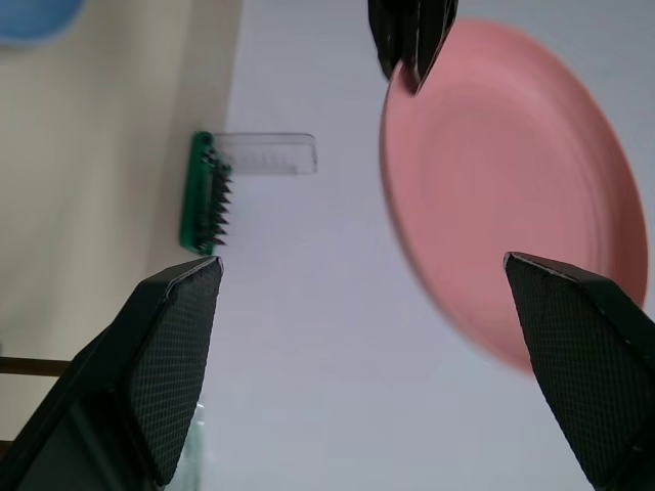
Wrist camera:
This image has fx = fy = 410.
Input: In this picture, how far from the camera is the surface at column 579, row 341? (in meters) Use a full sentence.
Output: The distance between the lens and the surface at column 579, row 341 is 0.072 m.
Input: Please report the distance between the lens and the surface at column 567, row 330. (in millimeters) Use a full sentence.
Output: The camera sees the surface at column 567, row 330 at a depth of 76 mm.
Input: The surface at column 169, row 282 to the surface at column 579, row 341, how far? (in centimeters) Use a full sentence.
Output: The distance from the surface at column 169, row 282 to the surface at column 579, row 341 is 7.5 cm.
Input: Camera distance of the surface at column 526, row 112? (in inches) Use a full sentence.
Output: The depth of the surface at column 526, row 112 is 10.2 in.
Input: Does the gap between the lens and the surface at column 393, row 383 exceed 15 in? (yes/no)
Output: Yes
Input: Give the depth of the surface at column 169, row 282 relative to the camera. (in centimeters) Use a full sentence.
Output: The surface at column 169, row 282 lies at roughly 7.4 cm from the camera.
